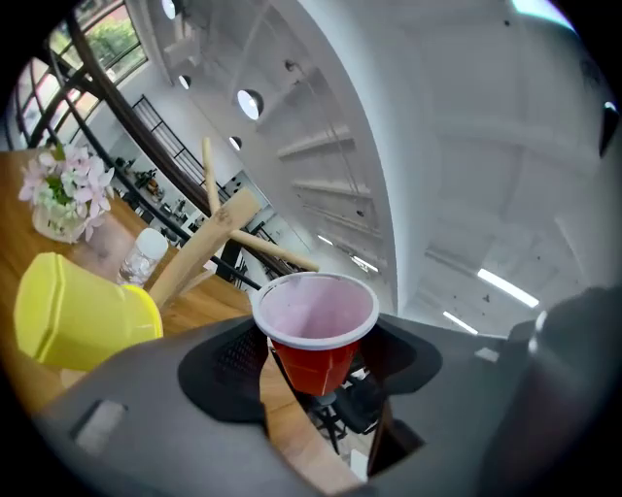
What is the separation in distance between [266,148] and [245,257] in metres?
4.397

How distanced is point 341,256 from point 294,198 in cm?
364.9

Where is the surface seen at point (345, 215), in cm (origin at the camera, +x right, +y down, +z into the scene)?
(115.6, -105.1, 517.1)

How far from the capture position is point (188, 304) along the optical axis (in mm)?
333

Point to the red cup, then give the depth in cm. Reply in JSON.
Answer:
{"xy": [316, 330], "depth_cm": 9.7}

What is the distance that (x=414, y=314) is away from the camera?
4.391m

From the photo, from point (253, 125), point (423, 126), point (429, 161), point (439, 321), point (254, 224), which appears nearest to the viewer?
point (423, 126)

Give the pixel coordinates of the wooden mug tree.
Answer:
(208, 242)

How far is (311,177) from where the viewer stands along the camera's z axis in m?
5.103

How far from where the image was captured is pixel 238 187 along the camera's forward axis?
6016 mm

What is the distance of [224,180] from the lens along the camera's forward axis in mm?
5007

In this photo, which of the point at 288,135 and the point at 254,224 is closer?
the point at 288,135

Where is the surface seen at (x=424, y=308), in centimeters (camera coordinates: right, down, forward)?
(402.9, 234.5, 435.3)

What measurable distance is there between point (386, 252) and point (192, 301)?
2.363 m

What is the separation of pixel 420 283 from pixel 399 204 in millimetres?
4157

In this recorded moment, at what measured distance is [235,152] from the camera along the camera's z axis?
454.2 centimetres

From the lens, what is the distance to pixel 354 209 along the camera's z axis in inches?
175.87

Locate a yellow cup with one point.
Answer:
(83, 315)

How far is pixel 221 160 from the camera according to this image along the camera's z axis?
4587 mm

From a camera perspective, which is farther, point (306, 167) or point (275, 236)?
point (275, 236)
